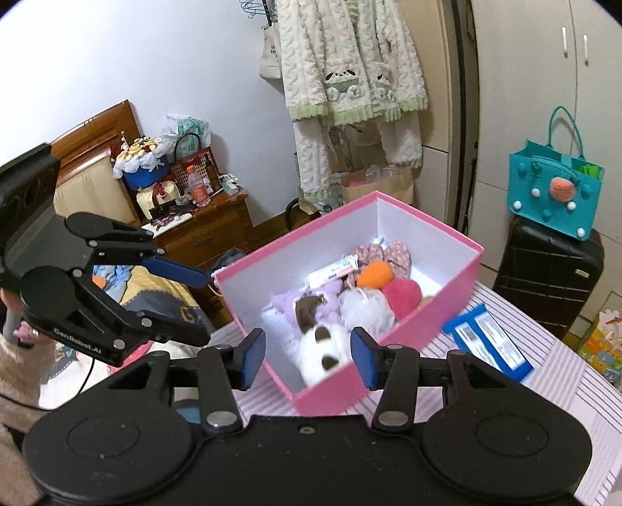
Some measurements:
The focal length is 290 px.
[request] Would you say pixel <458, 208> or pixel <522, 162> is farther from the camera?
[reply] Pixel <458, 208>
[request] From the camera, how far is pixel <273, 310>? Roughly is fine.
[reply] 17 inches
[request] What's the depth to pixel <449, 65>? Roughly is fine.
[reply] 31 inches
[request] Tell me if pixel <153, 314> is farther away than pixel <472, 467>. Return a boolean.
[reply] True
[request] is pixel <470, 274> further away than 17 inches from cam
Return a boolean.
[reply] False
